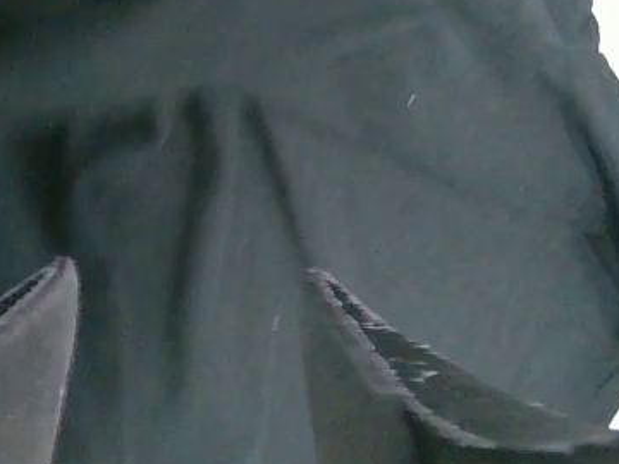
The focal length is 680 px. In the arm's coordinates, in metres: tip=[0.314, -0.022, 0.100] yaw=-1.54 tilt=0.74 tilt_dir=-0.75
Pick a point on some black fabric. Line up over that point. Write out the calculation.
Black fabric: pixel (200, 42)
Where the gripper would land: (50, 169)
Gap right in the image ≈ 0.055 m
Gap up in the image ≈ 0.036 m
Image right, in the arm's axes = (cos(yaw), sin(yaw)) = (cos(-1.54), sin(-1.54)) = (0.031, -1.000)
Image up, in the arm's axes = (-sin(yaw), cos(yaw)) = (1.000, 0.031)
Move = gap right × image right + gap up × image up = 0.055 × (0.031, -1.000) + 0.036 × (1.000, 0.031) = (0.038, -0.054) m
New position = tip + move = (0.314, -0.022) + (0.038, -0.054) = (0.352, -0.076) m
Distance to move = √(0.038² + (-0.054)²) = 0.066 m
Lined up before the move (within 0.02 m)? 0.066 ≥ 0.02, so no
